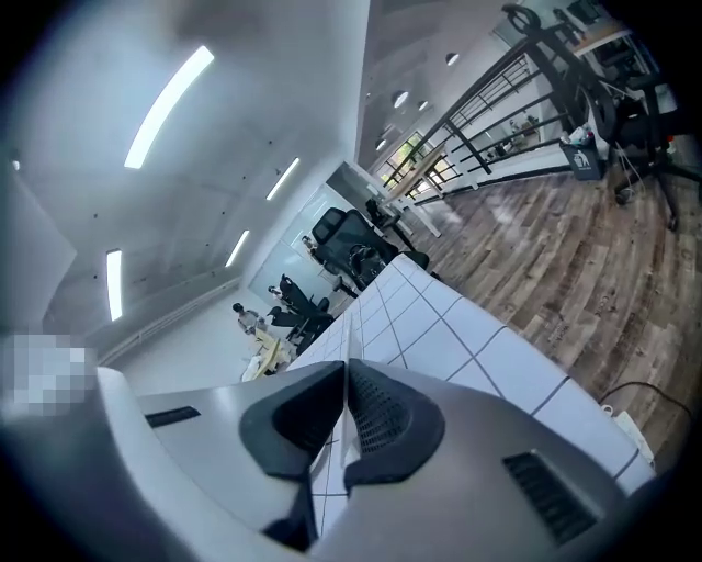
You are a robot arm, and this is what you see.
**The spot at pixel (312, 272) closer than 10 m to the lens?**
Yes

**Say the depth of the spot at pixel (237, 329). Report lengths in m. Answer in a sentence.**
Looking through the camera, the spot at pixel (237, 329) is about 4.09 m away.

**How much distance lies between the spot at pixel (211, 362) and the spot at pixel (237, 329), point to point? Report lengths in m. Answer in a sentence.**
The spot at pixel (237, 329) lies at a distance from the spot at pixel (211, 362) of about 1.29 m.

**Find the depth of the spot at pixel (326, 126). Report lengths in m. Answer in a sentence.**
Along the camera's viewing axis, the spot at pixel (326, 126) is 3.31 m out.

